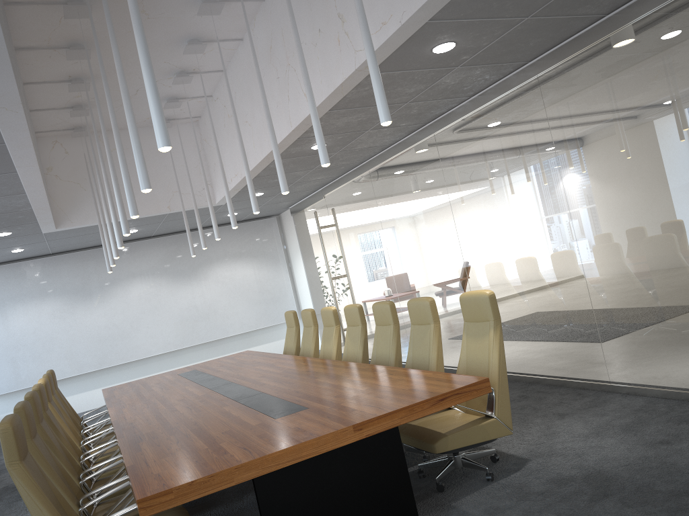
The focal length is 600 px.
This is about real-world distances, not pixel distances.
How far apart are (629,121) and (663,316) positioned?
1.78 metres

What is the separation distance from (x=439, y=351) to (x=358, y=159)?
4674mm

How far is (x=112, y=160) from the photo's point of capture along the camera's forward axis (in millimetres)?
5822

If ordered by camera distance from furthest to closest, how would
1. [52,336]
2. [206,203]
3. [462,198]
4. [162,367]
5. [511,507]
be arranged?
[162,367] > [52,336] > [206,203] > [462,198] > [511,507]

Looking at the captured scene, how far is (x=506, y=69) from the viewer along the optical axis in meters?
6.26

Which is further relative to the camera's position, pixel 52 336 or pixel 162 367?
pixel 162 367

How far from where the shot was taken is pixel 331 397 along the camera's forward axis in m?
4.55

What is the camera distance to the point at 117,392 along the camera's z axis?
809 centimetres

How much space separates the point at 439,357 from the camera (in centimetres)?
550

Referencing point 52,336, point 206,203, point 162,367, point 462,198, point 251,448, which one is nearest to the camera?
point 251,448

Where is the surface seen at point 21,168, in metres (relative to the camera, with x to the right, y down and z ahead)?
(-3.16, -0.87, 5.82)

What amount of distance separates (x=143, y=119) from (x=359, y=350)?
5.60m

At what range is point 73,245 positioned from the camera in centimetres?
1174

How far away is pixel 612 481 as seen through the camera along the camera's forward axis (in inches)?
161

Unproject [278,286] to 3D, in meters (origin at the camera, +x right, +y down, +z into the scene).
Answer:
(-1.55, 0.67, 13.97)

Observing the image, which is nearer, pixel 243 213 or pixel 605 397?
pixel 605 397

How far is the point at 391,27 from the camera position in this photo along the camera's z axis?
178 inches

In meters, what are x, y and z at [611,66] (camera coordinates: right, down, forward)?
(2.41, -1.72, 5.37)

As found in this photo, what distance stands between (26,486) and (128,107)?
2421 millimetres

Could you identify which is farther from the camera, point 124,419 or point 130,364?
point 130,364

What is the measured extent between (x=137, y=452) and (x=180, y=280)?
9.22m

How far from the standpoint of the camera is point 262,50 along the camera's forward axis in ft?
23.1

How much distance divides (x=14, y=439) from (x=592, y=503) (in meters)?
3.56
